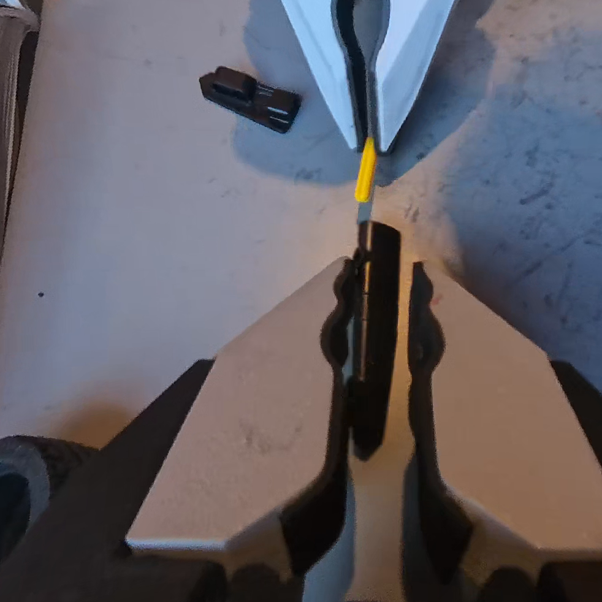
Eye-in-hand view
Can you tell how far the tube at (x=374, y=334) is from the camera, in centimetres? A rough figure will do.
About 15 cm
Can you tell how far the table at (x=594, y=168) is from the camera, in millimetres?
About 159 mm
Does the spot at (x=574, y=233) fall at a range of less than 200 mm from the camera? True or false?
True
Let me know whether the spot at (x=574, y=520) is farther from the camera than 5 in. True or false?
False
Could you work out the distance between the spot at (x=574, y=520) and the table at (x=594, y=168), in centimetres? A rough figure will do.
About 14 cm
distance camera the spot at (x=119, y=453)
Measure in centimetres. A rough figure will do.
About 8 cm
